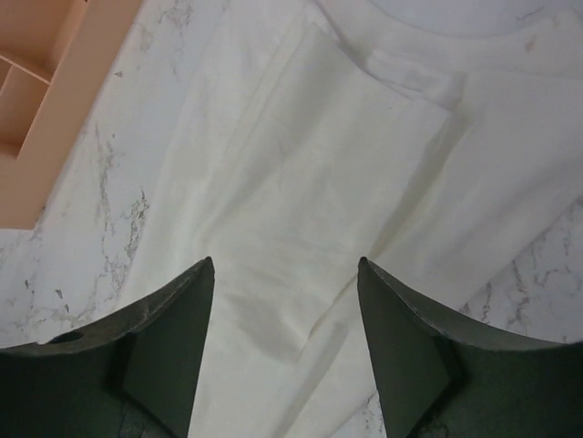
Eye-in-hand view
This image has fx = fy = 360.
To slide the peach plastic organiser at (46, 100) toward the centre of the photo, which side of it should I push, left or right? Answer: left
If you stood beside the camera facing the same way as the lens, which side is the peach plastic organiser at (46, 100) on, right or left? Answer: left
